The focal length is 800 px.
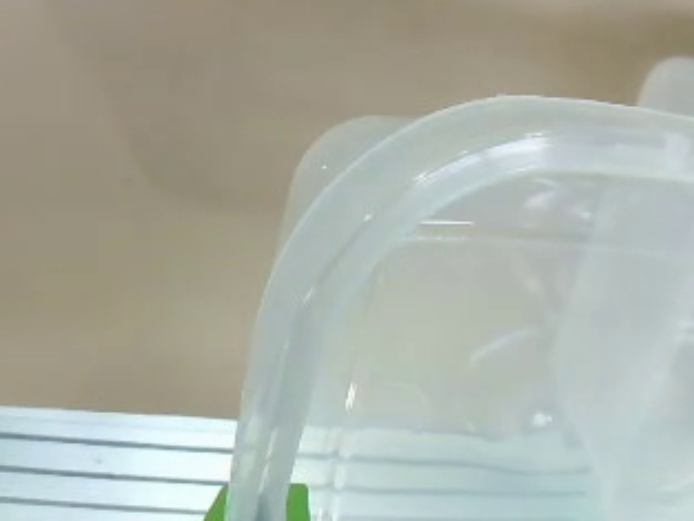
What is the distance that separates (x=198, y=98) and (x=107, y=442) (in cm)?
31.5

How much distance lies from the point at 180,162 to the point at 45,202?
0.057m

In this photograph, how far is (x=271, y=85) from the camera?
308mm

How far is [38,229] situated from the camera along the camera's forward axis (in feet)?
1.015

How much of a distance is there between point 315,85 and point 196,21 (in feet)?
0.174

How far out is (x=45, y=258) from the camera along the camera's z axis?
315 millimetres

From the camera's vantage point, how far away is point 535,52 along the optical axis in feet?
1.069

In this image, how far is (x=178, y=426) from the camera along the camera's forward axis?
53.8cm

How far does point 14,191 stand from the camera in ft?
0.985

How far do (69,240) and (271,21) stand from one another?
0.394ft

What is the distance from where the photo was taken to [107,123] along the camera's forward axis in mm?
298

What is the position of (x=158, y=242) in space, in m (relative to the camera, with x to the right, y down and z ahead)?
(-0.077, -0.008, 0.324)

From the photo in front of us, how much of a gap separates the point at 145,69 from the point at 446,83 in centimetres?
12.0

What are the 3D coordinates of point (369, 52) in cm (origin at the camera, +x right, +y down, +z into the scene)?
(1.0, -8.2, 31.1)

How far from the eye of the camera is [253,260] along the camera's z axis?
0.337 m

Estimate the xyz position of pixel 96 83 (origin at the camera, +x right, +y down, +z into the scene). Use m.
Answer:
(-0.093, -0.069, 0.291)

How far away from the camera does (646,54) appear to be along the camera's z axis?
338 millimetres
